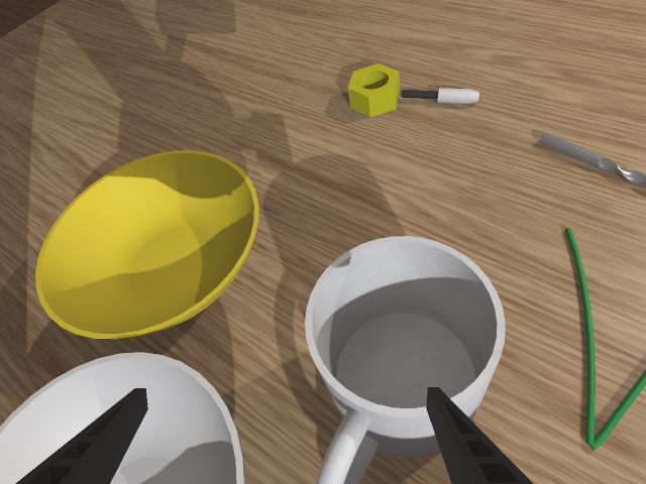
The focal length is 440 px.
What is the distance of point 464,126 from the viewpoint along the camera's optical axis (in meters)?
0.343

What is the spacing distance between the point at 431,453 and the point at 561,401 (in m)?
0.070

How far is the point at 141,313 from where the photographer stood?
0.285 m

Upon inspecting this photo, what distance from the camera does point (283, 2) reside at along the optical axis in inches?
19.90

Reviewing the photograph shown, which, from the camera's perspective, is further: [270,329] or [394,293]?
[270,329]

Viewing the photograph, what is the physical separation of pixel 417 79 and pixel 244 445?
0.316 meters

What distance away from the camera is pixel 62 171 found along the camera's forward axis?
0.392m

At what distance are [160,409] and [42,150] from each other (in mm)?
306

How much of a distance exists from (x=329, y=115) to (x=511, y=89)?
14.8cm

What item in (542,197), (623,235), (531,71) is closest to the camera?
(623,235)

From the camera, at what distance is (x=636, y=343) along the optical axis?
23.0 cm

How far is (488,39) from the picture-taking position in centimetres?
40.2

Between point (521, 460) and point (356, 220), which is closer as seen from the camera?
point (521, 460)

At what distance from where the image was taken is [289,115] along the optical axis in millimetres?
386

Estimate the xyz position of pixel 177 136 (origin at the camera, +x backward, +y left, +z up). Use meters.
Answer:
(-0.394, 0.130, 0.094)

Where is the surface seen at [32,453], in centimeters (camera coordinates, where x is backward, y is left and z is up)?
(-22.0, 14.4, -10.5)

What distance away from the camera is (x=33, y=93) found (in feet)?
1.574
